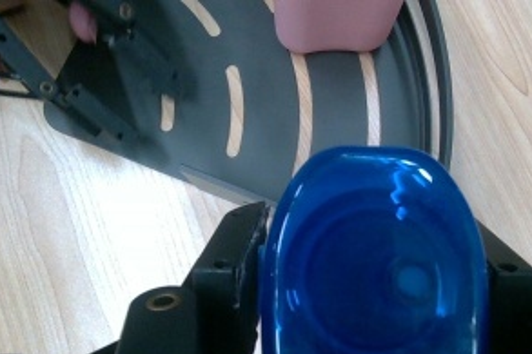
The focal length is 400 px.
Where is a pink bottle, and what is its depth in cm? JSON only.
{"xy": [318, 24], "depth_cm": 20.0}
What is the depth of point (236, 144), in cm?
22.5
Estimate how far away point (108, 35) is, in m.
0.203
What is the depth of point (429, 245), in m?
0.070
